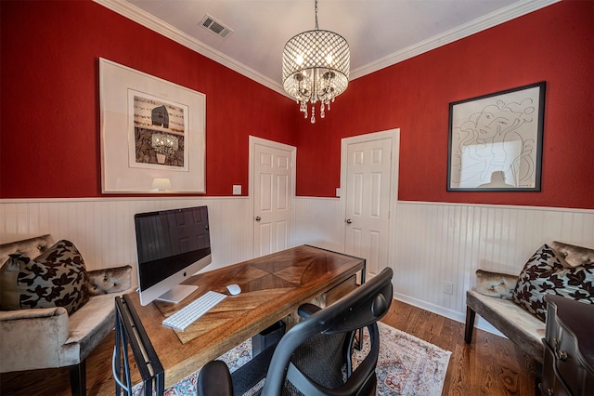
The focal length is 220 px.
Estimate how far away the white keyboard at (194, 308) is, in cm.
96.8
